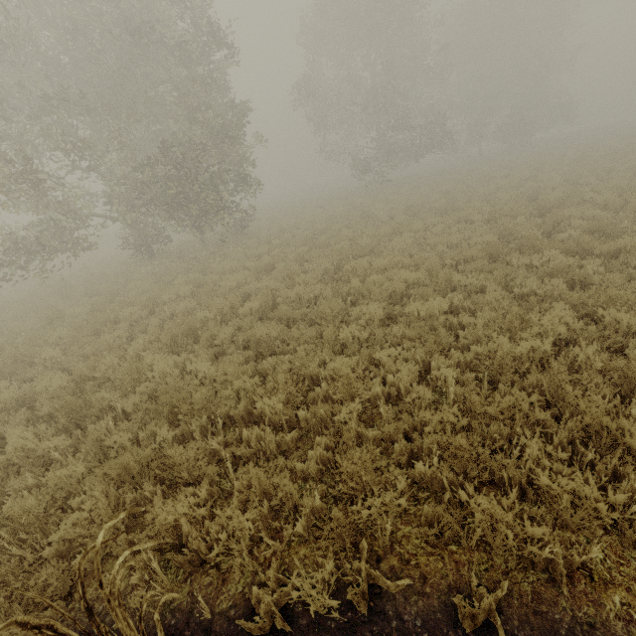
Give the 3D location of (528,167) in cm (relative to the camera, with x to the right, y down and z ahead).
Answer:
(1412, -1011, 2136)

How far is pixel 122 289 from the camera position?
44.6 ft

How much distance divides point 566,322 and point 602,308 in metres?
0.83

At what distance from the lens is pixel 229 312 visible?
29.3 feet

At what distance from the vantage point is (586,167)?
1716 centimetres

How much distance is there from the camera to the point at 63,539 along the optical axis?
356 cm

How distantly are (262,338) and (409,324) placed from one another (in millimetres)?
3160

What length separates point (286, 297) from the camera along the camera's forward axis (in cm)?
934

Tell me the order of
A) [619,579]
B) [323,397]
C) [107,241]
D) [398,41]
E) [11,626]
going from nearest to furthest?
[11,626] → [619,579] → [323,397] → [398,41] → [107,241]

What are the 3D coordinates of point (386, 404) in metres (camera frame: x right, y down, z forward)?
(1.03, 1.32, 4.82)

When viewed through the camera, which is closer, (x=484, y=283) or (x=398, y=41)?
(x=484, y=283)

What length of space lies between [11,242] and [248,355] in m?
14.2

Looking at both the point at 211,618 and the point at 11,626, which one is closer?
the point at 11,626

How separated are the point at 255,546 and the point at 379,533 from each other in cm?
134

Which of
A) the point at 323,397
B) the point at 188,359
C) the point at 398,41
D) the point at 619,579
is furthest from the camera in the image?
the point at 398,41

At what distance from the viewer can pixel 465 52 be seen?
32469 millimetres

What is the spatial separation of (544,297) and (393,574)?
19.2 ft

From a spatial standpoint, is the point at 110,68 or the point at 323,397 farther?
the point at 110,68

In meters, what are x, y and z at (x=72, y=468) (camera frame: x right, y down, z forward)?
(-3.42, 2.09, 4.42)

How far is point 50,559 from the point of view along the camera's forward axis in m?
3.52

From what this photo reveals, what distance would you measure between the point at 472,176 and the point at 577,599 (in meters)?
27.0
